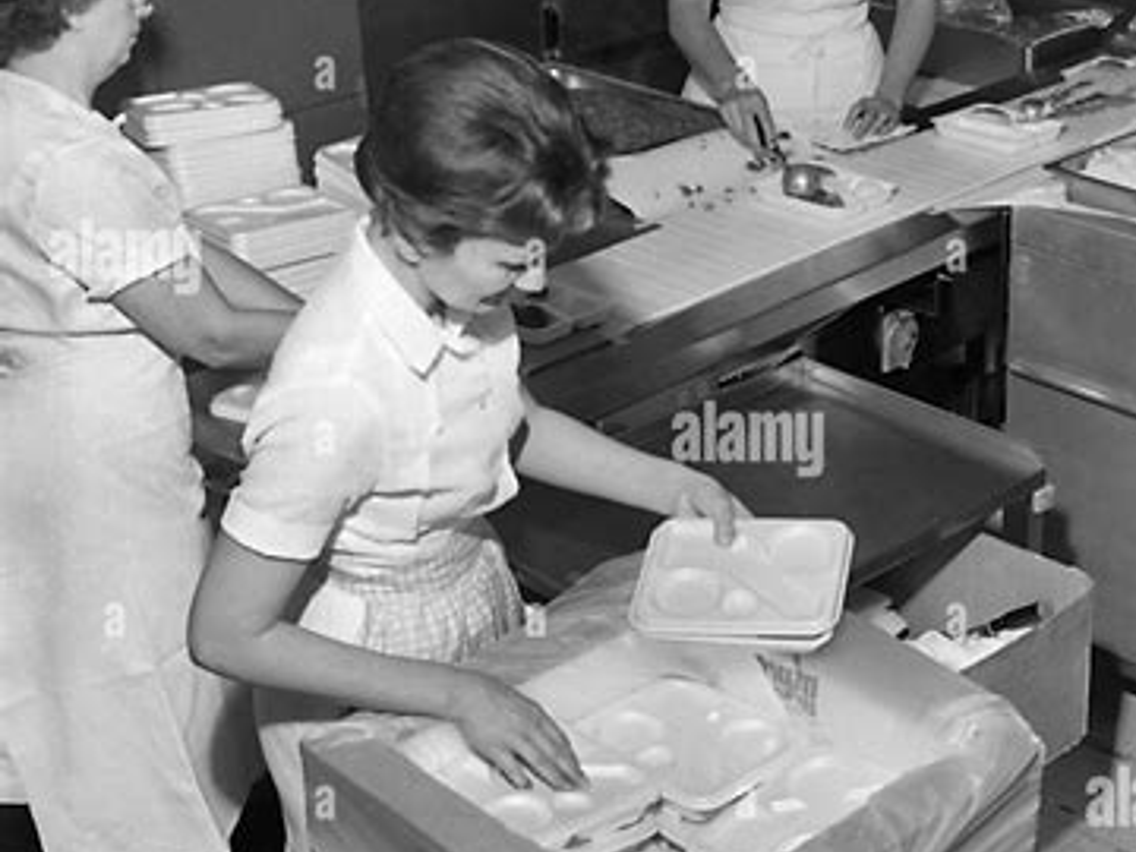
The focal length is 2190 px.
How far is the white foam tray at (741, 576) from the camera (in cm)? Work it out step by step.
Edges: (637, 575), (847, 590)
Real size ≈ 21.9 cm
Apparent size = √((847 − 637)² + (590 − 575)²) = 211 px
Depth = focal length × real size ÷ apparent size = 2190 × 21.9 ÷ 211 = 227.3 cm
